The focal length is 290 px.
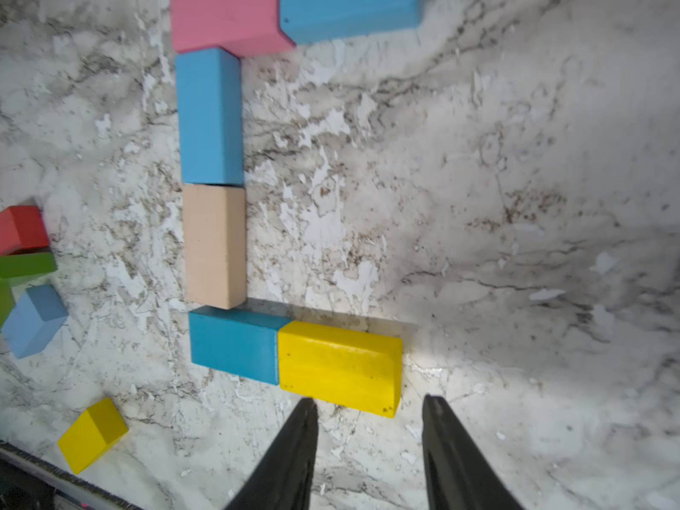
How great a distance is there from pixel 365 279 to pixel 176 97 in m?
0.144

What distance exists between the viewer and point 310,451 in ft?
0.297

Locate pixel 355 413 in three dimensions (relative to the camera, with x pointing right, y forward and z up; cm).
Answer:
(0.9, 15.1, -7.8)

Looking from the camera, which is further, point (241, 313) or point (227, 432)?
point (227, 432)

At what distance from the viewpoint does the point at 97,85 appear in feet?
0.631

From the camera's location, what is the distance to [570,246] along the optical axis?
10.2 centimetres

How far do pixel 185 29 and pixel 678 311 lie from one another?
231 millimetres

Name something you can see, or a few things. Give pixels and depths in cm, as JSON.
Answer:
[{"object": "white marble table", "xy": [570, 220], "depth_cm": 10.1}, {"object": "teal wooden block", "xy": [236, 344], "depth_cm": 15.7}, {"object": "tan wooden block", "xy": [214, 245], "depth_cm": 15.3}, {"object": "yellow rectangular wooden block", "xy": [340, 366], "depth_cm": 13.3}, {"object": "light blue wooden block", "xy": [210, 117], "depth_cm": 14.3}, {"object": "pink wooden block", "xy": [227, 24], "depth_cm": 13.1}]

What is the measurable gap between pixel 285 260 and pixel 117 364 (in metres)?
0.171

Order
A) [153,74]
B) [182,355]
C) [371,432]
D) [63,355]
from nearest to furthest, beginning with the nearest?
[371,432] < [153,74] < [182,355] < [63,355]

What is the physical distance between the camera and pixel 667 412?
97 mm

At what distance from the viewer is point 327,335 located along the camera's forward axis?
138 millimetres

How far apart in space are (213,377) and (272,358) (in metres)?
0.067

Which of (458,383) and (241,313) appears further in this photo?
(241,313)

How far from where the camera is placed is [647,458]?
0.101 meters

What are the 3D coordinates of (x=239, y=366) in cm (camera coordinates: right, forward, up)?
(-5.3, 15.8, -5.5)

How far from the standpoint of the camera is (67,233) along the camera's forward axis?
22.8 cm

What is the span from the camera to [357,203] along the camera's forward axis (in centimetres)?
13.4
